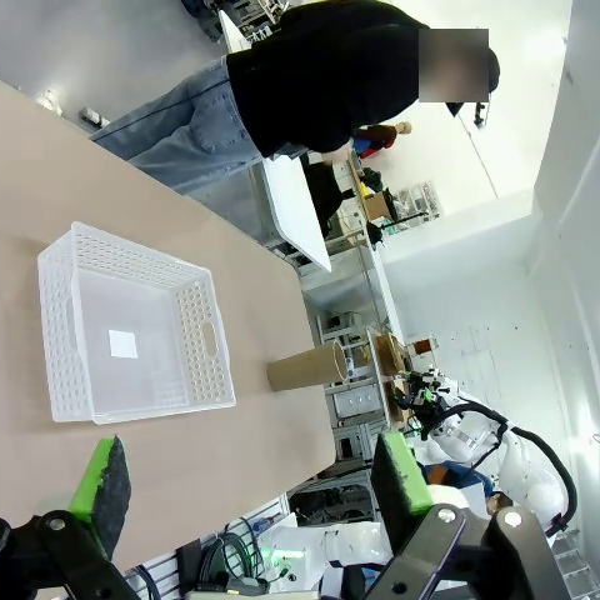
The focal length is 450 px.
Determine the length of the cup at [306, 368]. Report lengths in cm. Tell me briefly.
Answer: The longest measurement of the cup at [306, 368] is around 17.1 cm.
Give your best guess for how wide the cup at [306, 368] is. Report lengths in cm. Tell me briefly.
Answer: The cup at [306, 368] is approximately 7.3 cm in width.
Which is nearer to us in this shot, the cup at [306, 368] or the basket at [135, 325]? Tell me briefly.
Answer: Depth-wise, of the cup at [306, 368] and the basket at [135, 325], the nearer is the basket.
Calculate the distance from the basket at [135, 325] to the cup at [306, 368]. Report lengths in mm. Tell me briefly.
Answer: The basket at [135, 325] and the cup at [306, 368] are 441 mm apart.
